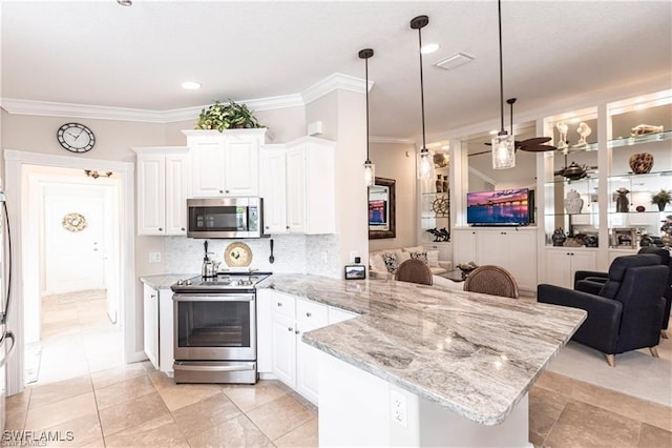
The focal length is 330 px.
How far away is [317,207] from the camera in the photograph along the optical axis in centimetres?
313

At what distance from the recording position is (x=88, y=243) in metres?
7.89

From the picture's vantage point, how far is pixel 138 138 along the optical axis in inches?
151

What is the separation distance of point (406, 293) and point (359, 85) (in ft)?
6.87

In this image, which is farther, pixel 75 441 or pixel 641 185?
pixel 641 185

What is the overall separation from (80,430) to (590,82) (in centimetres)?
600

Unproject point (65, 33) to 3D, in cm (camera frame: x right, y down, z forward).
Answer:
(-188, -132, 228)

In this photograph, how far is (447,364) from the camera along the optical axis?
1.30m

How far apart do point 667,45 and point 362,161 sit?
2.91 meters

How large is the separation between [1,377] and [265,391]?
1.78 m

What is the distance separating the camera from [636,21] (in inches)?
99.3

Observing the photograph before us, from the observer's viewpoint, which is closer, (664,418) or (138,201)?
(664,418)

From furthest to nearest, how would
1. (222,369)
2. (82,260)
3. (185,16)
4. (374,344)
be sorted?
1. (82,260)
2. (222,369)
3. (185,16)
4. (374,344)

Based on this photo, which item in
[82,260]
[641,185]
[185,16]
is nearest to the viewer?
[185,16]

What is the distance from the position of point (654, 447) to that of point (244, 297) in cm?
308

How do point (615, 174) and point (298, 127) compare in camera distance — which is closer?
point (298, 127)

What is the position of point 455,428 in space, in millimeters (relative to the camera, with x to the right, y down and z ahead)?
(511, 875, 1409)

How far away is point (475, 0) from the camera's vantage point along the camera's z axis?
2.14 meters

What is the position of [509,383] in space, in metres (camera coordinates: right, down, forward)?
(0.60, 0.55, 1.14)

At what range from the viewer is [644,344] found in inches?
129

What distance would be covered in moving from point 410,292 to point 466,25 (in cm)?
204

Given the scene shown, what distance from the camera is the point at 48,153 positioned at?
3398 millimetres

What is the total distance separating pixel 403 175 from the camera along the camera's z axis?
21.9ft
